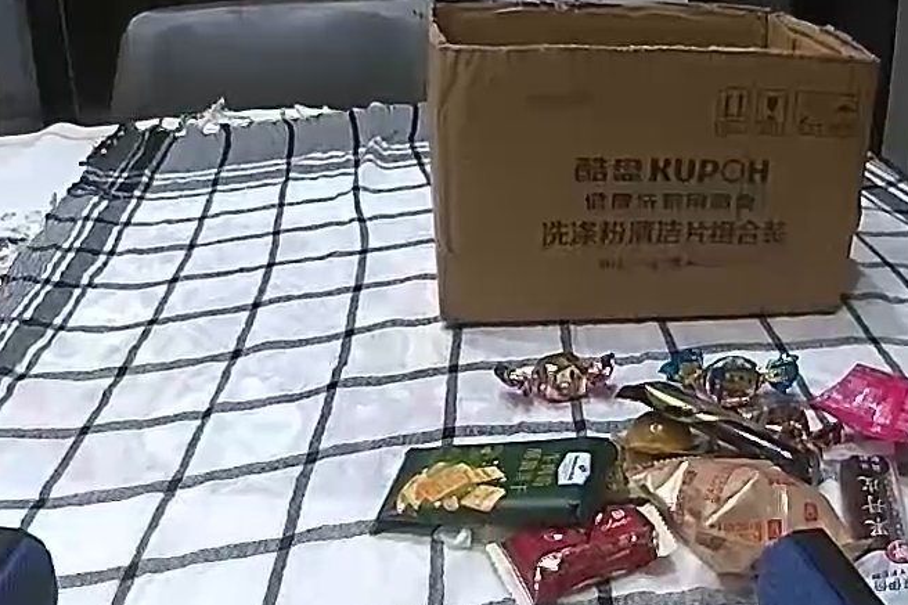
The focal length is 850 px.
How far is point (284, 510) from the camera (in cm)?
33.6
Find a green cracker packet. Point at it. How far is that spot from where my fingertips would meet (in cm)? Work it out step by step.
Where the fingertips would meet: pixel (405, 515), depth ~ 13.1 cm
Green cracker packet: pixel (474, 479), depth ~ 31.9 cm
Forward = object depth - fingertip depth = 31.9 - 13.1 = 18.8 cm
Right of the fingertips ~ 2.6 cm
Down from the fingertips ~ 3.6 cm
Straight-line distance = sqrt(forward**2 + right**2 + down**2) = sqrt(18.8**2 + 2.6**2 + 3.6**2) = 19.3 cm
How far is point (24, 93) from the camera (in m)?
1.761
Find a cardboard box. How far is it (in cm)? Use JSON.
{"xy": [627, 161], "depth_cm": 40.9}
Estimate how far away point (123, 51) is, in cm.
91.6
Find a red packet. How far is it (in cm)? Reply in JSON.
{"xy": [882, 404], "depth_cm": 32.8}
